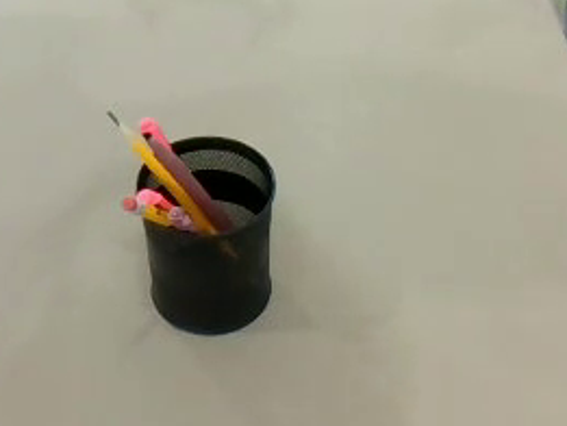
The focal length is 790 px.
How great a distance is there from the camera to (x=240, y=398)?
1.574 feet

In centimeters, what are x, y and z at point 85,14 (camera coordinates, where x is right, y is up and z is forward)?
(-19.4, 20.5, 76.6)

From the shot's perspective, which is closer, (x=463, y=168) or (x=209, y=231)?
(x=209, y=231)

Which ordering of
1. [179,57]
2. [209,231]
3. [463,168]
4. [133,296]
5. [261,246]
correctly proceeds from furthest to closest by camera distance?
[179,57]
[463,168]
[133,296]
[261,246]
[209,231]

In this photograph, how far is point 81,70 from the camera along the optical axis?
70.1 cm

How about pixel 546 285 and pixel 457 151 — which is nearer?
pixel 546 285

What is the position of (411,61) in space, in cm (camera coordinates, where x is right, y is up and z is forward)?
(12.1, 14.1, 72.3)

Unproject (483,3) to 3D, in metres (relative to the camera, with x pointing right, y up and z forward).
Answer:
(0.213, 0.223, 0.801)

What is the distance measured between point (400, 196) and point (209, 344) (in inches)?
7.73

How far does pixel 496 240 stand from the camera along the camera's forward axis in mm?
578

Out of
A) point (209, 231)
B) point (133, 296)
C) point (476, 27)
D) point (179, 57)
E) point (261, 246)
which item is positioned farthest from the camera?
point (476, 27)

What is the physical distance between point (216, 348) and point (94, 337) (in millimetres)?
82

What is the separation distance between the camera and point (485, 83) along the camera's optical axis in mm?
705

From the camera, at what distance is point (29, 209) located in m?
0.583

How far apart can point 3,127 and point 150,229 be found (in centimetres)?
27.2

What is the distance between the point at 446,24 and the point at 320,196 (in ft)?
0.921

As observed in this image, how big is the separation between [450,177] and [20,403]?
1.204ft

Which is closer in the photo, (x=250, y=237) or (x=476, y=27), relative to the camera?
(x=250, y=237)

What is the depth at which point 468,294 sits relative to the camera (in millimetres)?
542

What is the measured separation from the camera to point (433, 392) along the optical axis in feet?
1.601

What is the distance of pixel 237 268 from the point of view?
47.0 cm

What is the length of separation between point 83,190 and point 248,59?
0.685 feet

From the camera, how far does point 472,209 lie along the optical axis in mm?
597
